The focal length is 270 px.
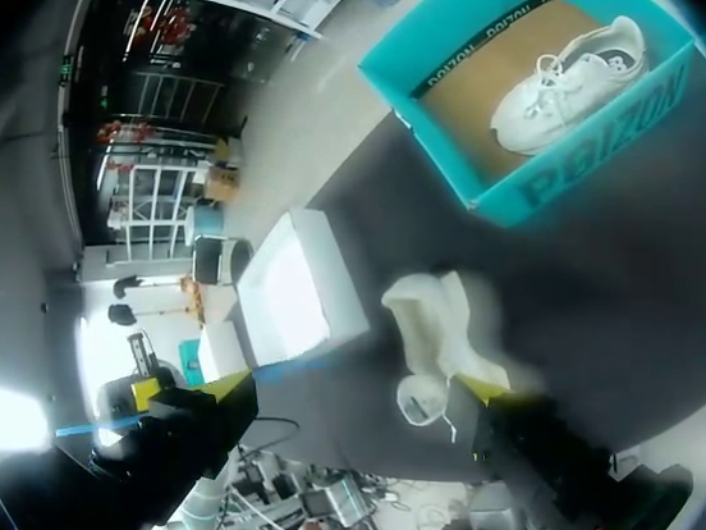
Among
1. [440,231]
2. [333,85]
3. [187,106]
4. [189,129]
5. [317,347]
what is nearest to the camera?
[440,231]

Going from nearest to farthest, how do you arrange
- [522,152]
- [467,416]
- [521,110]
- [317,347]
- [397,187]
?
[467,416] → [521,110] → [522,152] → [397,187] → [317,347]

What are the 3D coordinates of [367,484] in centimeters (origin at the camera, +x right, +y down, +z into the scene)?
(10.8, 166.9, 156.2)

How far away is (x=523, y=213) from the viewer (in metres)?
0.29

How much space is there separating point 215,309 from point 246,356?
10.606 ft

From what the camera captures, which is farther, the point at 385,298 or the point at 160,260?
the point at 160,260

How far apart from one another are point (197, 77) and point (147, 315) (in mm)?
4139

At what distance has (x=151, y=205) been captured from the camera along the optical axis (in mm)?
3171

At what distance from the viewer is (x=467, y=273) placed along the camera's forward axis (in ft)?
1.25

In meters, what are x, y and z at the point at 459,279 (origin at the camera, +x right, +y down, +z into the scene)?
(0.163, 0.021, 0.391)

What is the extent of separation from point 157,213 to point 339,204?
4118 millimetres

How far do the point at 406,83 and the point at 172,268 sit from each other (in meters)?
5.08

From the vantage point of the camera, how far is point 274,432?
912 millimetres

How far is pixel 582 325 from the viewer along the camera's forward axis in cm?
25.2

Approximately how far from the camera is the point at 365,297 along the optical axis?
535 mm

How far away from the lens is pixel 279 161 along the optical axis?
7.609ft

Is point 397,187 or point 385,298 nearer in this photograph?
point 385,298

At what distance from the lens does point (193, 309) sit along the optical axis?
13.569 feet

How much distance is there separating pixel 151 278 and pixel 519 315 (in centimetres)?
515.8

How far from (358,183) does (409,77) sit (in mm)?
243

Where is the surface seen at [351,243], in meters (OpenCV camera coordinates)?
(-0.004, -0.044, 0.561)

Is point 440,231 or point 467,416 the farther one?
point 440,231

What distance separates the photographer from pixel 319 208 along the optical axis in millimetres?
637
